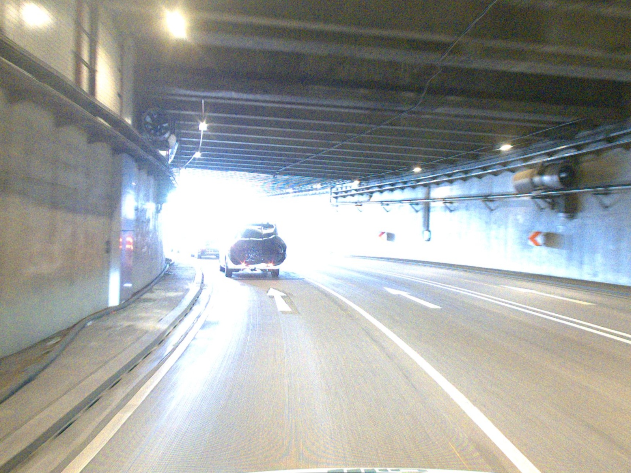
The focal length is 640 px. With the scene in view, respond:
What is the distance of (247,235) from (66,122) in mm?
11673

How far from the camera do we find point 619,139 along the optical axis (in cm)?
1861

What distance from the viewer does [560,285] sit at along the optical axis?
1803 cm

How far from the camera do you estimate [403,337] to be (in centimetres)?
942

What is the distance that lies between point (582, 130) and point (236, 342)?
1586 centimetres

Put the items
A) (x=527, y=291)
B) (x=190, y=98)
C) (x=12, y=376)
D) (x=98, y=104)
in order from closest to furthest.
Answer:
(x=12, y=376) → (x=98, y=104) → (x=527, y=291) → (x=190, y=98)

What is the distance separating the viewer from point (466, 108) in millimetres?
17535

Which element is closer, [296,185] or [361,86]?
[361,86]

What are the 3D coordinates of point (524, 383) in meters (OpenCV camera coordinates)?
(2.18, 1.47, 6.56)

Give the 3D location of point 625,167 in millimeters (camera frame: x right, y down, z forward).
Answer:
(9086, -1927, 18281)

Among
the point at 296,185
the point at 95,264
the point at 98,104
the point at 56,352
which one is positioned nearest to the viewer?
the point at 56,352

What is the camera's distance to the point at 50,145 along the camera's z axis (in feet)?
27.5

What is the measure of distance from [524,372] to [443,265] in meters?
21.5

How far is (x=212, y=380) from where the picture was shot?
6.79m

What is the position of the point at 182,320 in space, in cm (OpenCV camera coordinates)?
(-236, 141, 1143)

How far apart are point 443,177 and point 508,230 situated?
23.1ft

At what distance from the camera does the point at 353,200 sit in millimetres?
43696

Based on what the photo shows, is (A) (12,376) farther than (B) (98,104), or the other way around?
(B) (98,104)

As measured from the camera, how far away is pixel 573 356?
7945mm

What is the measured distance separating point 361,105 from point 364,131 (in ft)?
17.9

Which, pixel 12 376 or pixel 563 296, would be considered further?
pixel 563 296

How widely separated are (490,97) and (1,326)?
14328 millimetres

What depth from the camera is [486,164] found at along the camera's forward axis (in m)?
27.0
